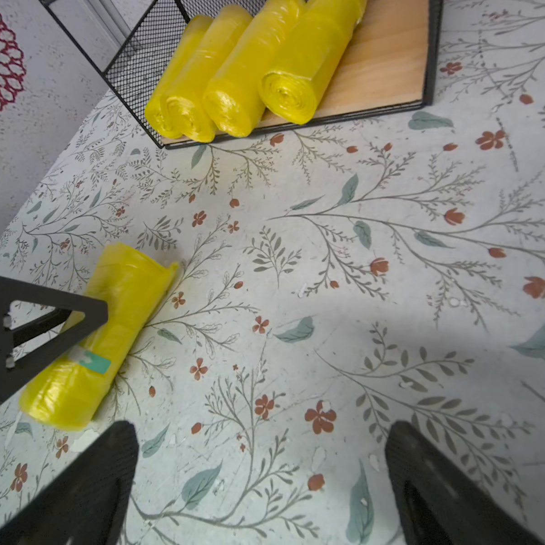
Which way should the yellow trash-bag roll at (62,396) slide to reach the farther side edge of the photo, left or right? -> Right.
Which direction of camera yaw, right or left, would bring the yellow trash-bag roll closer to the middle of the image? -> Left.
